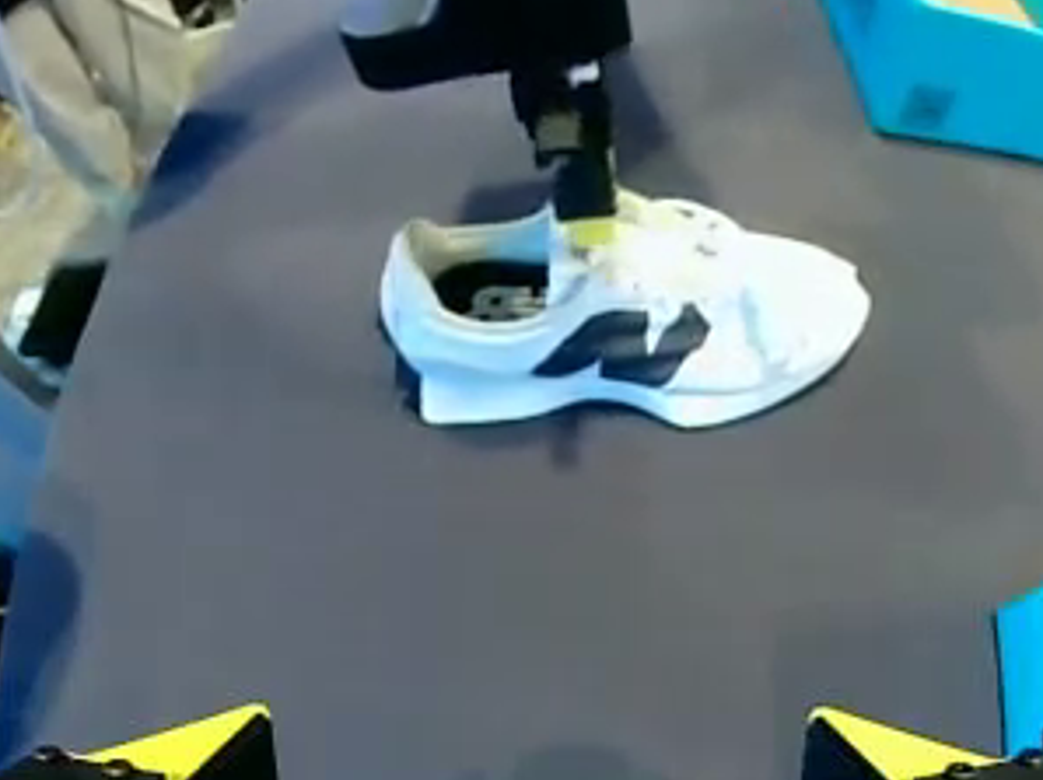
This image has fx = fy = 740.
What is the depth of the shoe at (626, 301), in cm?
43.0
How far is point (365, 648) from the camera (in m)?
0.394
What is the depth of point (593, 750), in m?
0.365
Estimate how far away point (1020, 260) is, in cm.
48.6
